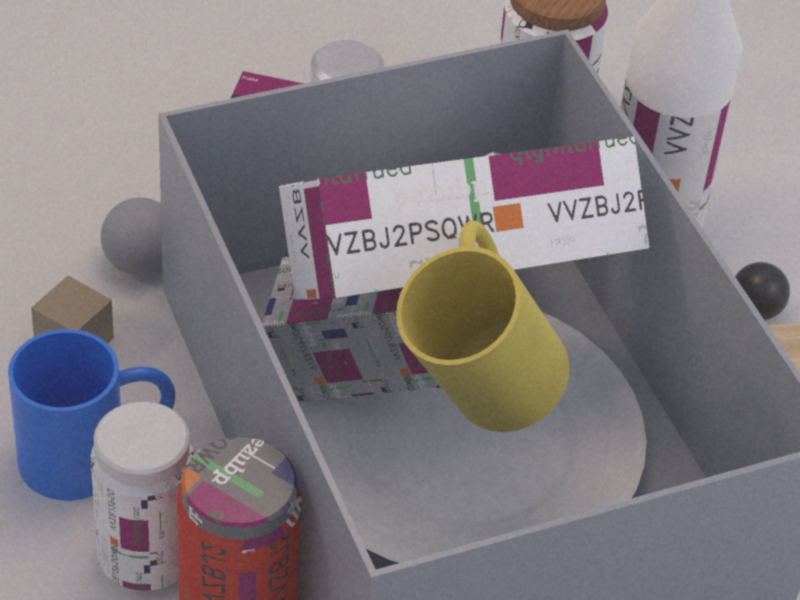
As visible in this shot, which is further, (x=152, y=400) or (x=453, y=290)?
(x=152, y=400)

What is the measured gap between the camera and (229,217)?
1509 millimetres

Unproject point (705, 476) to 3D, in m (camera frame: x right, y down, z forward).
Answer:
(0.207, 0.120, 1.448)

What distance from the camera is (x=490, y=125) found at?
1542 mm

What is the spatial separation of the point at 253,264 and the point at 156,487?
30.3 centimetres

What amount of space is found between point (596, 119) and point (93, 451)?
0.430 metres

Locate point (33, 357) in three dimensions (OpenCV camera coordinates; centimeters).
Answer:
(-23.8, 3.7, 139.0)

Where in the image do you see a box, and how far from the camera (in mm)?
(438, 200), 1332 mm

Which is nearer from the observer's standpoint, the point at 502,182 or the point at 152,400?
the point at 502,182

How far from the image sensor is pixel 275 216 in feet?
5.005

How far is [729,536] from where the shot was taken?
4.202ft

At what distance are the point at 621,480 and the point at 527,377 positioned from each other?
18.1 centimetres

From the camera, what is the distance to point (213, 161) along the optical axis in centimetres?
146.4

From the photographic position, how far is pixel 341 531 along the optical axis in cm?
120.8

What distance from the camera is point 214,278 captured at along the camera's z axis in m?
1.371

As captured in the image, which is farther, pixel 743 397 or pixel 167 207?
pixel 167 207

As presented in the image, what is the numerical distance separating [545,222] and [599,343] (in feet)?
0.625

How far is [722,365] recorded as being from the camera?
1384mm
